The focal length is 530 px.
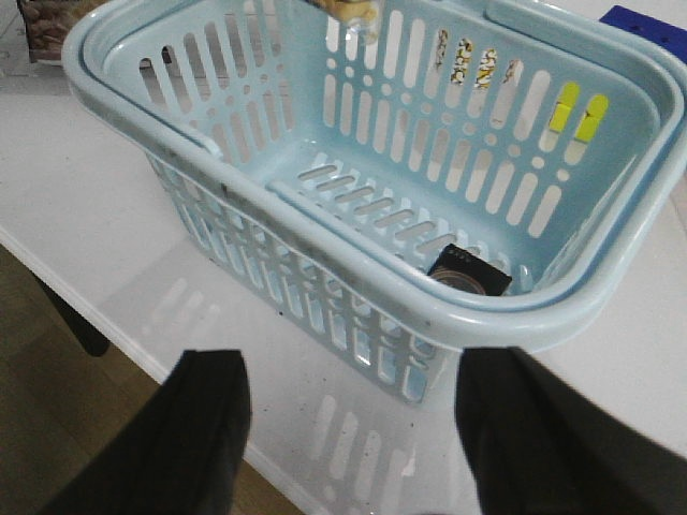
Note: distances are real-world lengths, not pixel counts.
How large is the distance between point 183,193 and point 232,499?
27.8cm

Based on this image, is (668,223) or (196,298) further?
(668,223)

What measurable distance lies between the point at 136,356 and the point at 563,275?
305 millimetres

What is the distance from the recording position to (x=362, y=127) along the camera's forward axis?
47.1 cm

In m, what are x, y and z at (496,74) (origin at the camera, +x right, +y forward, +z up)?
(0.104, 0.354, 0.114)

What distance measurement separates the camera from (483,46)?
13.76 inches

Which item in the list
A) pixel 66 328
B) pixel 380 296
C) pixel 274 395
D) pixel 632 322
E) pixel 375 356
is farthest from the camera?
pixel 66 328

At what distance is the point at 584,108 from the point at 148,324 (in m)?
0.339

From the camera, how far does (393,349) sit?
29.2cm

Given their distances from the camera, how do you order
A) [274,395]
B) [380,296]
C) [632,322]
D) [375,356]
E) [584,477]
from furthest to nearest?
[632,322]
[274,395]
[375,356]
[380,296]
[584,477]

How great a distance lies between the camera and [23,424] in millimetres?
1172

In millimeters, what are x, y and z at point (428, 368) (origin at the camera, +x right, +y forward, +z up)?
(47, 281, -66)

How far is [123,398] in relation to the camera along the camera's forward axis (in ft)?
3.960

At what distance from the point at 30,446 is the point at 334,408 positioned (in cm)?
106.9

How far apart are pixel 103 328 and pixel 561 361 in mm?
341

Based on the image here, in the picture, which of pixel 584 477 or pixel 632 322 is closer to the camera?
pixel 584 477

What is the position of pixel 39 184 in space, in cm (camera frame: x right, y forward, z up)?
(-27.5, 48.8, 5.6)

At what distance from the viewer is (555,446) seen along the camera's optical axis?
3.25 inches

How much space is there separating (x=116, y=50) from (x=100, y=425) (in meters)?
1.072

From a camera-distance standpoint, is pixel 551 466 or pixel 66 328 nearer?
pixel 551 466

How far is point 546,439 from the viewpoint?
8.4cm

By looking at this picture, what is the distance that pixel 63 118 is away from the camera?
1.773ft

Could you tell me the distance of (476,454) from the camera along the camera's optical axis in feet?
0.323
